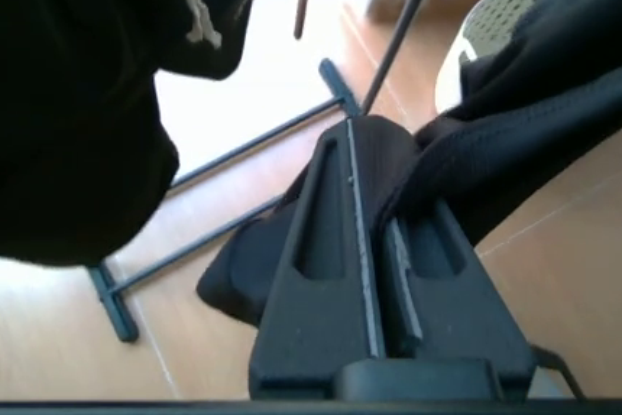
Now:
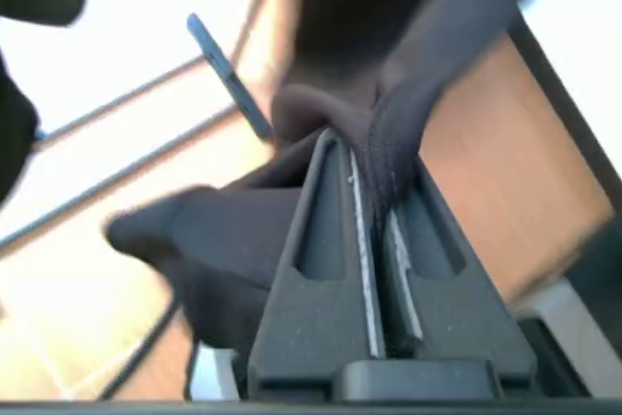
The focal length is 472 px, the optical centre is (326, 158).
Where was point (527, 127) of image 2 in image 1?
out of view
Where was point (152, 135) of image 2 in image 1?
[284, 177]
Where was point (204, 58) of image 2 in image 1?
[336, 102]
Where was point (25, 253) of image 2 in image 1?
[165, 283]
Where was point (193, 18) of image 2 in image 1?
[325, 62]
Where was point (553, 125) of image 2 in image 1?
out of view
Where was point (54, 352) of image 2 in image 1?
[182, 382]
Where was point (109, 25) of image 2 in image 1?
[251, 73]
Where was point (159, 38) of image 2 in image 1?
[296, 85]
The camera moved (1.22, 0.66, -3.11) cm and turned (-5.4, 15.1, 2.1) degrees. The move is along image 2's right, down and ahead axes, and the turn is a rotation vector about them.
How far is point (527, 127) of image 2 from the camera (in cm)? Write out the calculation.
Match in image 1: out of view, so can't triangulate
Depth ≈ 153.5 cm
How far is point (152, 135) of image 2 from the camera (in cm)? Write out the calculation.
Match in image 1: (284, 177)
Lens distortion: small
Without the rotation = (284, 177) rotated by (5.4, -15.1, -2.1) degrees = (152, 136)
Parallax in y = 136 − 135 = 1 px, too small to triangulate
Depth ≈ 116.5 cm
